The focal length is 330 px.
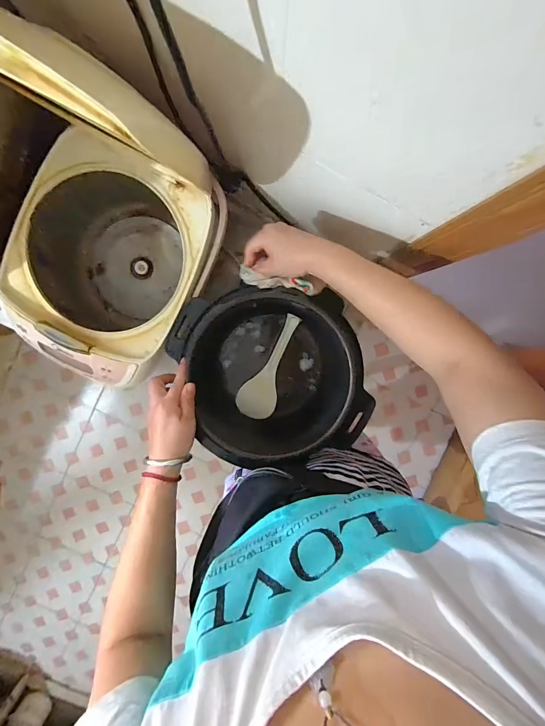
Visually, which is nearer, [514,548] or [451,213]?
[514,548]

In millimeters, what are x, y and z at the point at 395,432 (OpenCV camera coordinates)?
(512, 288, 1372)

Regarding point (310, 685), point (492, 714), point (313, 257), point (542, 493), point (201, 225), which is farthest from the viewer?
point (201, 225)

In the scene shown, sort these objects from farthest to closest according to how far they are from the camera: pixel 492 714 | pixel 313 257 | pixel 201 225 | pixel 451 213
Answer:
pixel 201 225
pixel 313 257
pixel 451 213
pixel 492 714

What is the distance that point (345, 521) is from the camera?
0.289 m

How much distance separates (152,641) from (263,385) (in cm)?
36.8

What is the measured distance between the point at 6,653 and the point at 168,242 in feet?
7.060

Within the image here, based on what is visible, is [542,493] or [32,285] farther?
[32,285]

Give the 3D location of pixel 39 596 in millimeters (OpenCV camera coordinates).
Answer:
(-1066, 1069, 1491)

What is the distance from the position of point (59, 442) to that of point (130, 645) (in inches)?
50.89

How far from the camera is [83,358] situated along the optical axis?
0.494 metres

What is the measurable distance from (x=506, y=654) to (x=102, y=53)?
1.999ft

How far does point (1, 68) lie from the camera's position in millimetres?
193

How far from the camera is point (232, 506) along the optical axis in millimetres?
414

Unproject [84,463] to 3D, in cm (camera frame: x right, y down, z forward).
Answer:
(-81.6, 43.6, 142.3)

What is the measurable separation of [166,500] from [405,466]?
1225 millimetres

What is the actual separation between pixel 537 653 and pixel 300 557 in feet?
0.514

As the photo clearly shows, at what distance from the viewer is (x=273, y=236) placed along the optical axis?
1.376 ft

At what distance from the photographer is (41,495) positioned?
1415 millimetres

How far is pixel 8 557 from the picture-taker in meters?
1.470

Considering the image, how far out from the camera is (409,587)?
0.206 m

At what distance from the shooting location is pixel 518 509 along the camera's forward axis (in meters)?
0.216

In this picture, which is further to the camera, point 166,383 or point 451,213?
point 166,383
